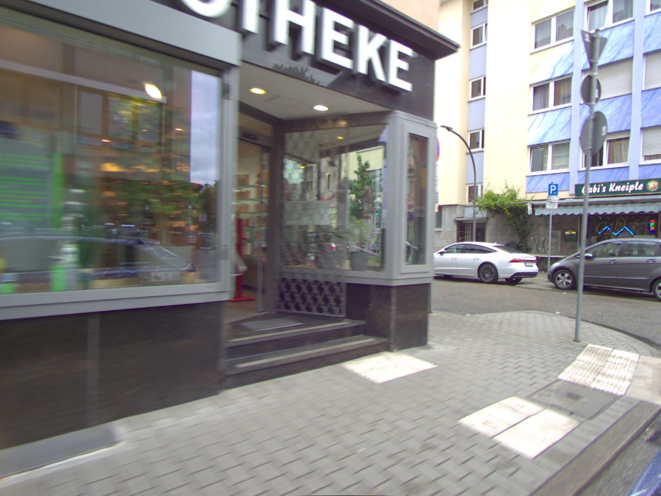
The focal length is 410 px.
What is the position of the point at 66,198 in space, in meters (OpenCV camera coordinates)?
(-2.14, -0.38, 3.41)

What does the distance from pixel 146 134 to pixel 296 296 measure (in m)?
2.69

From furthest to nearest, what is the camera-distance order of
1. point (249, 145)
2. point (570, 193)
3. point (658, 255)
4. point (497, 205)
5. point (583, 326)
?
1. point (497, 205)
2. point (570, 193)
3. point (658, 255)
4. point (583, 326)
5. point (249, 145)

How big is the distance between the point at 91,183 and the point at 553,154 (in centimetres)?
1918

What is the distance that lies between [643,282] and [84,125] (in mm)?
12623

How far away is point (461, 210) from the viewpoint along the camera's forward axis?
2214 cm

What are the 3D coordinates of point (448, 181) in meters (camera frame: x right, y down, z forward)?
(6.54, -3.54, 22.49)

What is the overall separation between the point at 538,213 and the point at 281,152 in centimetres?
1508

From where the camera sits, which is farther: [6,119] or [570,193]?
[570,193]

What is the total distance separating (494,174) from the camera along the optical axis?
20037mm

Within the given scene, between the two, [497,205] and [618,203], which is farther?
[497,205]

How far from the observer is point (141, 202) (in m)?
3.42

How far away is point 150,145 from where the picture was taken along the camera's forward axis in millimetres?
3535

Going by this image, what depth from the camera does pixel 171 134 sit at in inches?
145

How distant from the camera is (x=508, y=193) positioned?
19.4m

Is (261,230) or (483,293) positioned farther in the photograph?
(483,293)

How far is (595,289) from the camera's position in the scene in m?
11.9

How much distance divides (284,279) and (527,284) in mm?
10362

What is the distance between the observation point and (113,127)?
3366 mm

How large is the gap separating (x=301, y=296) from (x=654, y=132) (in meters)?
16.7

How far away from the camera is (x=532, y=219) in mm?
18887

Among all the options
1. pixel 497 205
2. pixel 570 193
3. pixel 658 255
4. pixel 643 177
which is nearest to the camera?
pixel 658 255

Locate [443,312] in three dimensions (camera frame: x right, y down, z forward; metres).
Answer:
(2.32, 1.28, 8.37)
